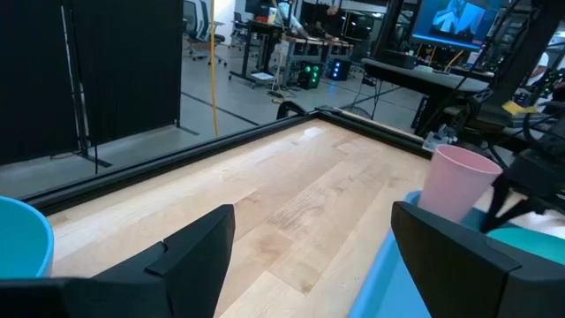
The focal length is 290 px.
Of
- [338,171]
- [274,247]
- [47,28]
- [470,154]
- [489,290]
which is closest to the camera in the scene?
[489,290]

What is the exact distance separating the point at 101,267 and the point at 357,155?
493 mm

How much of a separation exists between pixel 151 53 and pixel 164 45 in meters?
0.14

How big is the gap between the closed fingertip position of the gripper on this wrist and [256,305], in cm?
18.2

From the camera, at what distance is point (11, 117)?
5.204ft

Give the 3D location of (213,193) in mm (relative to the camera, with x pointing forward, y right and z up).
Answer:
(387, -97, -42)

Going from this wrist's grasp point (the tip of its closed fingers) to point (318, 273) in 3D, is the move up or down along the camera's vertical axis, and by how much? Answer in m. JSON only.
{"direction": "down", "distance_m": 0.098}

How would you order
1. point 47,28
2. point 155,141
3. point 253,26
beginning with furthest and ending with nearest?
point 253,26 > point 155,141 > point 47,28

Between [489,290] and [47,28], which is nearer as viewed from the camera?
[489,290]

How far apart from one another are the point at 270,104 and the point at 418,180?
139.50 inches

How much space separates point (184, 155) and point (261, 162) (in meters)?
0.13

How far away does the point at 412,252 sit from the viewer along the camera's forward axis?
0.301 feet

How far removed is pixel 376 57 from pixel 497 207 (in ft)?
3.40

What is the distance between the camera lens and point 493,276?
0.199ft

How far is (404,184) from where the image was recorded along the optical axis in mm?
532

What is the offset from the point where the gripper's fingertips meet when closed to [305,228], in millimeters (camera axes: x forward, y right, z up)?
(251, 16, -65)

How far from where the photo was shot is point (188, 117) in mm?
2998

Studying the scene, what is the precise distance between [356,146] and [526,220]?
0.34 meters

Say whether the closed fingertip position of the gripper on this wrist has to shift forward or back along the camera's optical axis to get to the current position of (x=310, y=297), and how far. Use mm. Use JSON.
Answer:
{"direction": "forward", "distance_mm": 161}

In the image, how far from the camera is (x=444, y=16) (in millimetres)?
1137

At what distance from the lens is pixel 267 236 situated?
0.33 metres

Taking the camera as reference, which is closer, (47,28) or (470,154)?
(470,154)

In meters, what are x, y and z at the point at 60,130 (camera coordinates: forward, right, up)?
(1.819, -1.444, 0.204)

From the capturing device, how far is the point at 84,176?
1.76 m

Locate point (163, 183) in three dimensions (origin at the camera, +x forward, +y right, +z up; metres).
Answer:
(0.384, -0.163, -0.029)

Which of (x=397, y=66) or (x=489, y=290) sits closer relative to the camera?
(x=489, y=290)

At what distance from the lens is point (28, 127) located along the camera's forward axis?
1.67 metres
